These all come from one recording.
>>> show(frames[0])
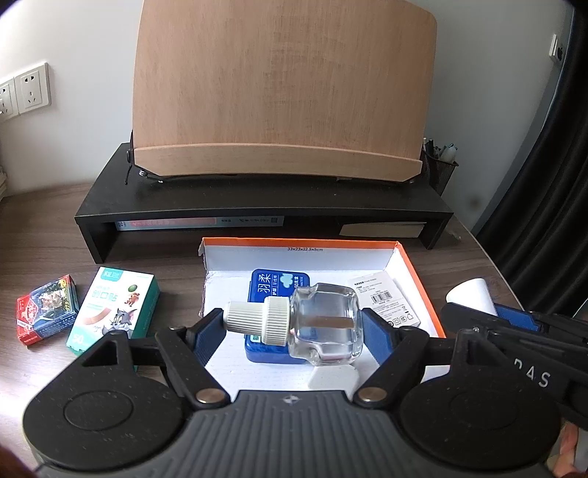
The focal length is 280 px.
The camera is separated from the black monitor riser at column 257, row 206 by 28.2cm.
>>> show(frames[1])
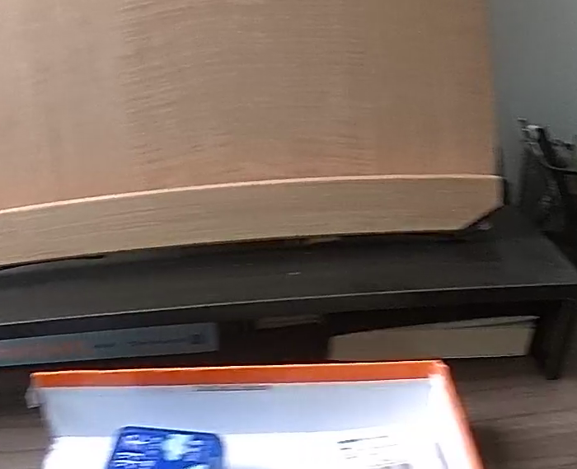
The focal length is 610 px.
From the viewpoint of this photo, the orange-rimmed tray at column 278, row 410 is 32.9cm away.
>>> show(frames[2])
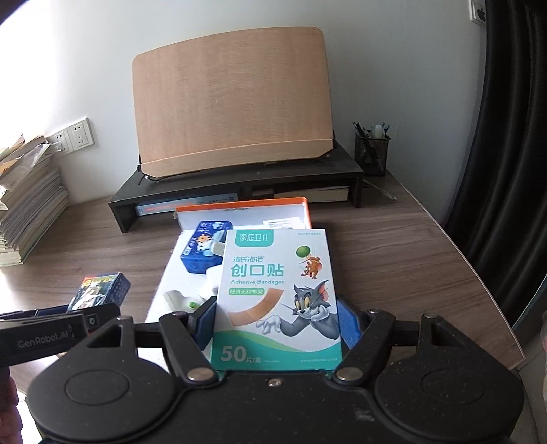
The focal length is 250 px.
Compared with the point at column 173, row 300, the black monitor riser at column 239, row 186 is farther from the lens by 17.1cm.
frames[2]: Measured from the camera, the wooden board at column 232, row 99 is 41.8cm away.
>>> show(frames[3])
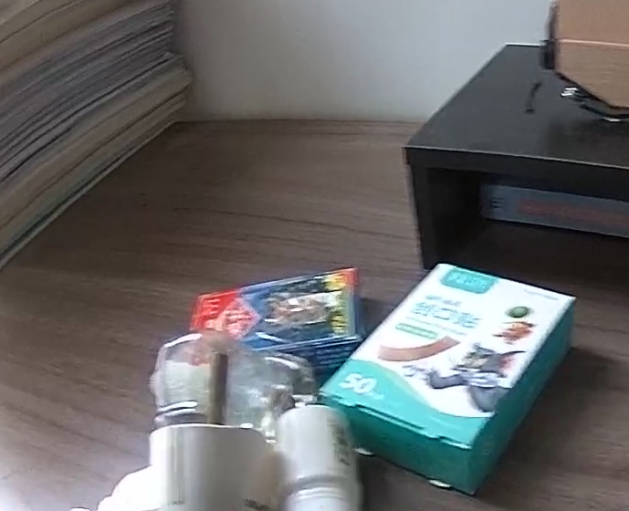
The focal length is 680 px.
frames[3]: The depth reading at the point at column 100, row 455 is 31.3cm.
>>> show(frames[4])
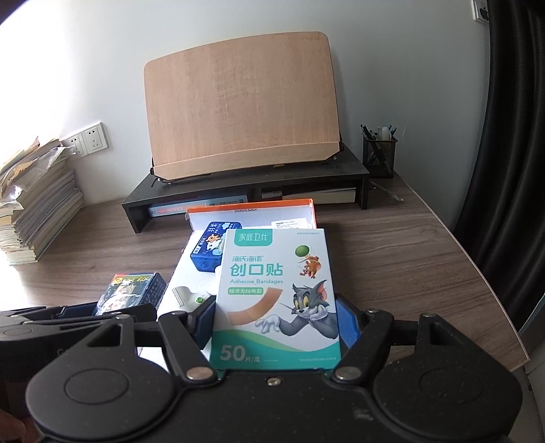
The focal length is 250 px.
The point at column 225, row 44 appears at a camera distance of 38.6cm.
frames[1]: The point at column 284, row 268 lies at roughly 36.2cm from the camera.
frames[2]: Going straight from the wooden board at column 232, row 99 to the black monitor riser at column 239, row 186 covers 16.9cm.
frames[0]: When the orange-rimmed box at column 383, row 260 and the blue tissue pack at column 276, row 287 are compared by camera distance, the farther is the orange-rimmed box.
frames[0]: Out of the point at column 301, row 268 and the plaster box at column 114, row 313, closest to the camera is the plaster box at column 114, row 313.
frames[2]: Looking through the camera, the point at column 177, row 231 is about 45.2cm away.
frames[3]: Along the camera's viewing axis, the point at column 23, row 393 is 37.1cm out.
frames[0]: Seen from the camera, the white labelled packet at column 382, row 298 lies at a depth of 27.6cm.
